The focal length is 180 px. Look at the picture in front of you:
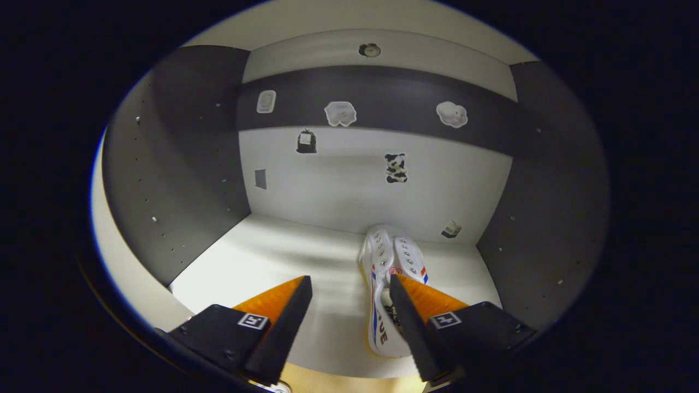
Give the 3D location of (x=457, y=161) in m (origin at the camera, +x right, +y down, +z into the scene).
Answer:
(0.163, -0.068, 0.223)

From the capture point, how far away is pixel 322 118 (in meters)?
0.230

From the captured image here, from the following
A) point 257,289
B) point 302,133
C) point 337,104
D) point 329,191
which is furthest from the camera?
point 329,191

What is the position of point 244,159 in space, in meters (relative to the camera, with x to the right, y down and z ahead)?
(-0.206, -0.092, 0.289)

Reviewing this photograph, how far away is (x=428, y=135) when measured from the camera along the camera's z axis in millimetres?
215

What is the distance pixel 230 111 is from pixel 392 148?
29.6cm

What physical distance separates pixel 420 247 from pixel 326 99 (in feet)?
1.053

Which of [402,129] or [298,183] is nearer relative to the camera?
[402,129]

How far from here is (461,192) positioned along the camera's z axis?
24.5 centimetres

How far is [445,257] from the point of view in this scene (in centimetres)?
26.1

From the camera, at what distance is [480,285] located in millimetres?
187

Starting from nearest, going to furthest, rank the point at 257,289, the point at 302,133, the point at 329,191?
the point at 257,289 < the point at 302,133 < the point at 329,191

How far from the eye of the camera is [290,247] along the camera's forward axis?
0.894 ft

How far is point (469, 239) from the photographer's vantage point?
0.930 feet

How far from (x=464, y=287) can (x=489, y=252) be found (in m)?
0.101

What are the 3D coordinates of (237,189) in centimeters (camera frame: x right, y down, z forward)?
(-22.8, -2.6, 30.0)

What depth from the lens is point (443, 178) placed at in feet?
0.793

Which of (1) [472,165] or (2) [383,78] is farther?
(1) [472,165]

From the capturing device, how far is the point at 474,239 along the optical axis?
28.1 centimetres

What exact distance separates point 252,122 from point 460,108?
34.3cm

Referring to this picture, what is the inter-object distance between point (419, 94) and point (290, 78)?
20.1 centimetres

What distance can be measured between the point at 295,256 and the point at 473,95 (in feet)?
1.310

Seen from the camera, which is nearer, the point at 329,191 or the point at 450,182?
the point at 450,182
